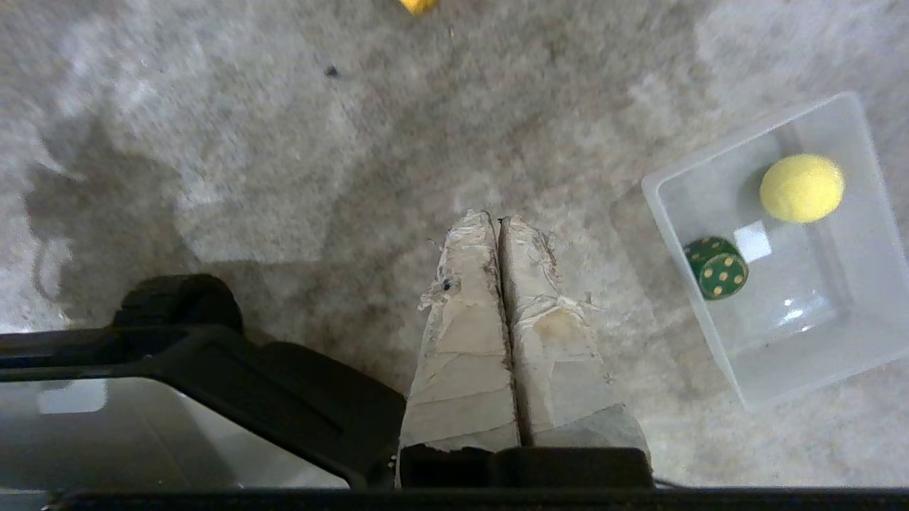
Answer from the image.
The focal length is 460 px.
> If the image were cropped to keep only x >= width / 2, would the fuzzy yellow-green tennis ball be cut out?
No
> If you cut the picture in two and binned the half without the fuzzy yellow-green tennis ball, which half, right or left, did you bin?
Left
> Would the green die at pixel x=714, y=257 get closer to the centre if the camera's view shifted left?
No
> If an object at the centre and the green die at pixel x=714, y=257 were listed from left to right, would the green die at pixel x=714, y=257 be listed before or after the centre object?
After
